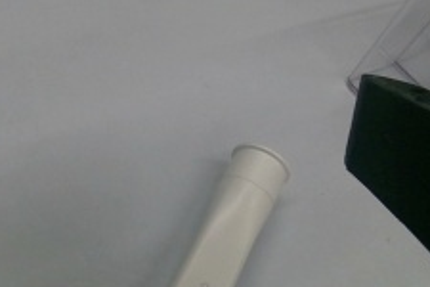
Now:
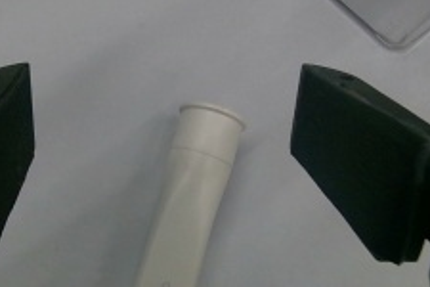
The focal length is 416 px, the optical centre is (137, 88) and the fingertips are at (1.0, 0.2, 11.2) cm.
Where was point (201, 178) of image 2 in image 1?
[250, 202]
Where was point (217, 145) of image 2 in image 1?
[267, 181]
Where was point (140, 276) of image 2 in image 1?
[180, 274]
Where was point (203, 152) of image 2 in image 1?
[254, 182]
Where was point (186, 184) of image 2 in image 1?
[238, 203]
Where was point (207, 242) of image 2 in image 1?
[244, 262]
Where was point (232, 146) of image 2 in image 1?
[277, 186]
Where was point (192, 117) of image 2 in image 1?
[246, 155]
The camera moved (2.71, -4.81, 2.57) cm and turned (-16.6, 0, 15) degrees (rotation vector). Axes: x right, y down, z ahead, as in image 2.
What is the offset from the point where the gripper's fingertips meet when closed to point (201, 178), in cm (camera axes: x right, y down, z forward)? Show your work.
In image 1: (250, 202)
Lens distortion: small
Without the rotation = (250, 202) rotated by (16.6, 0, -15) degrees = (257, 48)
Shift in y = 48 - 178 = -130 px
Pixels from centre = 48 - 88 = -40 px
Depth = (focal length × move down - pixels from centre × move ahead) / shift = (416 × (-4.81) - (-40) × 2.57) / (-130) = (-2000.96 - (-102.8)) / (-130) = -1898.16 / (-130) = 14.6 cm
Right of the camera = (x - centre x) × depth / focal length = (201 - 137) × 14.6 / 416 = 2.2 cm
Down from the camera = (y - centre y) × depth / focal length = (178 - 88) × 14.6 / 416 = 3.2 cm
From the fingertips = (right, down, depth) - fingertips = (2.2, 3.2, 14.6) - (1.0, 0.2, 11.2) = (1.2, 3.0, 3.4) cm
Between the fingers? no
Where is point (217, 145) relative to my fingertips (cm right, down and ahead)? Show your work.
In image 1: (267, 181)
Lens distortion: small
Without the rotation = (267, 181) rotated by (16.6, 0, -15) degrees = (269, 24)
Shift in y = 24 - 145 = -121 px
Pixels from centre = 24 - 88 = -64 px
Depth = (focal length × move down - pixels from centre × move ahead) / shift = (416 × (-4.81) - (-64) × 2.57) / (-121) = (-2000.96 - (-164.48)) / (-121) = -1836.48 / (-121) = 15.2 cm
Right of the camera = (x - centre x) × depth / focal length = (217 - 137) × 15.2 / 416 = 2.9 cm
Down from the camera = (y - centre y) × depth / focal length = (145 - 88) × 15.2 / 416 = 2.1 cm
From the fingertips = (right, down, depth) - fingertips = (2.9, 2.1, 15.2) - (1.0, 0.2, 11.2) = (1.9, 1.9, 4.0) cm
Between the fingers? no
